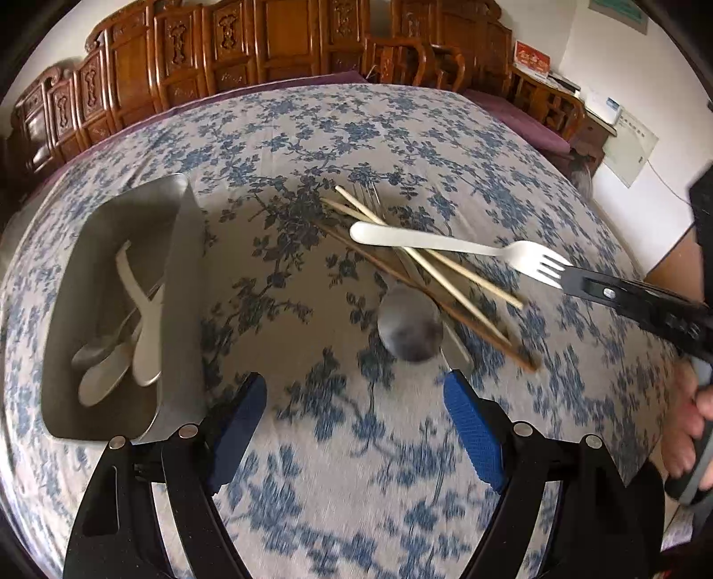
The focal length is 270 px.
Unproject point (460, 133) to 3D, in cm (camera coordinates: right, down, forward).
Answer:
(17.2, -27.7, 36.3)

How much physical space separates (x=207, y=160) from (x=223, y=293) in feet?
0.722

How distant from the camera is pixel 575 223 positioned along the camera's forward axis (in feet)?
0.903

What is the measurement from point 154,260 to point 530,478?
0.279 metres

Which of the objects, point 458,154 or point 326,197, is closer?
point 326,197

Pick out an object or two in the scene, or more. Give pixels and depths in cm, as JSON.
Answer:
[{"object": "metal spoon", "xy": [409, 328], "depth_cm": 17.3}, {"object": "grey metal tray", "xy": [173, 277], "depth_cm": 13.4}, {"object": "white plastic fork", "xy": [449, 244], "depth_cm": 16.6}, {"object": "blue-flowered cloth", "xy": [356, 143], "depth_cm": 30.7}]

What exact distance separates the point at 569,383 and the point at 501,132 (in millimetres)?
481

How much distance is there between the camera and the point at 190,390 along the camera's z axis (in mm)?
128

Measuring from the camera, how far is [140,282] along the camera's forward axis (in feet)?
0.599

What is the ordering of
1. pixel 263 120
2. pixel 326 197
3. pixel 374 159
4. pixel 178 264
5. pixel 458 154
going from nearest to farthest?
pixel 178 264, pixel 326 197, pixel 374 159, pixel 458 154, pixel 263 120

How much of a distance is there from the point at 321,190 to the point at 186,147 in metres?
0.262

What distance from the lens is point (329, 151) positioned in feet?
0.958

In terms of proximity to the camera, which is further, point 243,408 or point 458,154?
point 458,154

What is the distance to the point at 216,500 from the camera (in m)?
0.115

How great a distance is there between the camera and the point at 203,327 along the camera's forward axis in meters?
0.171

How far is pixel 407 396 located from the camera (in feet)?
0.520

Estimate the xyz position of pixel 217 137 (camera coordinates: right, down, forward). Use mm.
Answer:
(-206, -246, 316)

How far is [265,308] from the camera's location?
18.2 cm
